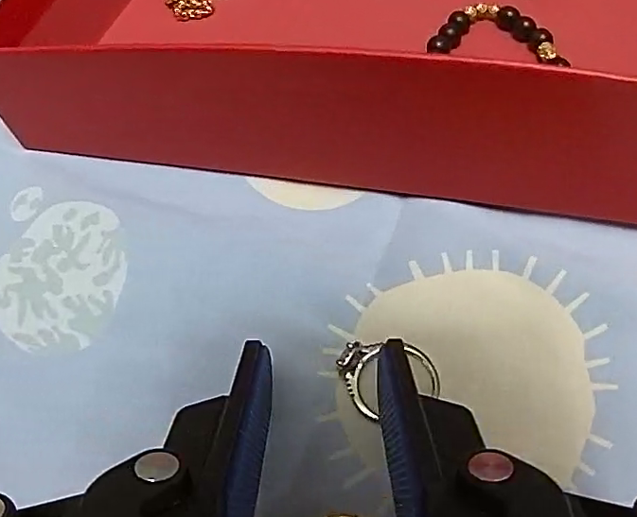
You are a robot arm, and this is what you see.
What distance is the red tray at pixel [386, 138] from the camera at?
13.6cm
Estimate how far from the lens the point at [39, 128] is.
17.7cm
What's the range from the camera to the stone at pixel [362, 381]?
13.3cm
does the point at [306, 318] sit closer to the lens than the point at [586, 422] does
Answer yes or no.
no
How much is the distance from the red tray at pixel [386, 138] to the stone at pixel [362, 381]?
5.7cm
